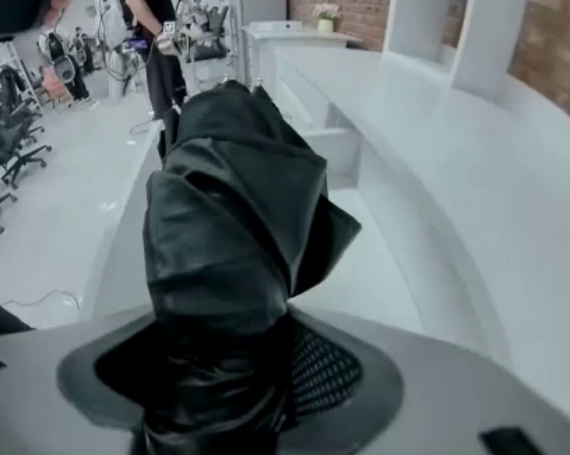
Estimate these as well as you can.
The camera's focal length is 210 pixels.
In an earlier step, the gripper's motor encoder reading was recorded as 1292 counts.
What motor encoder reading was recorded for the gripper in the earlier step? 1292 counts.
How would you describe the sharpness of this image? Somewhat soft and blurry.
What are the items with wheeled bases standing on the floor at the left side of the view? They are office chairs.
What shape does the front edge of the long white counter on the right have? The edge of the white counter is curved.
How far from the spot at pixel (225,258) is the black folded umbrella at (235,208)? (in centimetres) Around 2.2 centimeters
